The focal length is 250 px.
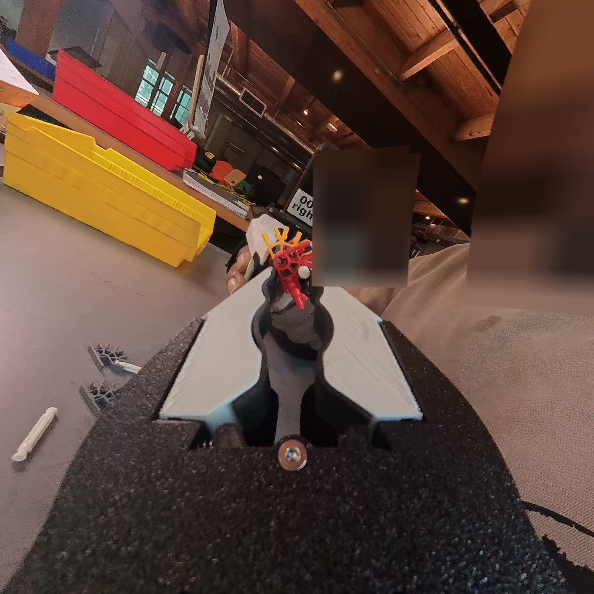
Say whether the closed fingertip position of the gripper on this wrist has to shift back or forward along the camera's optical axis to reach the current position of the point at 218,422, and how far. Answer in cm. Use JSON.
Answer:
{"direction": "back", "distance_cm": 9.0}

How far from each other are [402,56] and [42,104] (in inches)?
175.36

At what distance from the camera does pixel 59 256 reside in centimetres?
31.1

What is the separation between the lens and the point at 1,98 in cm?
31.7

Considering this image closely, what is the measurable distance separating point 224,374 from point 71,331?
0.812ft

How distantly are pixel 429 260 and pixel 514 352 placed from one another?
20.3cm

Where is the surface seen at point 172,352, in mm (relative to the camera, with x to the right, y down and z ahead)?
(-40, 18, 79)

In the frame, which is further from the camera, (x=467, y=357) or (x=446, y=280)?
(x=446, y=280)

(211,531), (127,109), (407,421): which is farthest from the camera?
(127,109)

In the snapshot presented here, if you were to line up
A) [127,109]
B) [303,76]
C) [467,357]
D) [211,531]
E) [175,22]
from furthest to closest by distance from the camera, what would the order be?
[175,22]
[303,76]
[127,109]
[467,357]
[211,531]

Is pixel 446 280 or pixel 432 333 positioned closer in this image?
pixel 432 333

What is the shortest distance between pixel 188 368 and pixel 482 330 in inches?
11.70

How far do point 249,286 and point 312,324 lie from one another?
27.0cm

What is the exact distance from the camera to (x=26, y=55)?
212.3 cm

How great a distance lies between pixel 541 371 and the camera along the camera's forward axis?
0.689 ft

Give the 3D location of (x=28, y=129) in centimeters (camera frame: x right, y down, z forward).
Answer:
(-38.6, -24.1, 35.8)

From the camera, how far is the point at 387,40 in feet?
10.693

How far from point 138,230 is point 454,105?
498.7 centimetres

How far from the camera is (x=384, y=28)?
317.4 centimetres

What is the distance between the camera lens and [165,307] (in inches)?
13.62

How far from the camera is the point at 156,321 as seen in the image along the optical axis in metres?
0.312

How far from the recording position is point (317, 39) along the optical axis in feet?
10.290

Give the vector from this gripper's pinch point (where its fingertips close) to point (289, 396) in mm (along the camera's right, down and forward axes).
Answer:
(-10, 149, 183)

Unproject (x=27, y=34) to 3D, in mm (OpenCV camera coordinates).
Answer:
(-2813, -2739, 2603)

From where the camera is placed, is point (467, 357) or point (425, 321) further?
point (425, 321)

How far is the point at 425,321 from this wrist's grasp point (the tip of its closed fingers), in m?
0.242

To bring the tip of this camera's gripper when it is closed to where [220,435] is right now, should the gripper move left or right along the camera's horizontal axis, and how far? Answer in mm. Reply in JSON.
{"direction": "left", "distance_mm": 18}
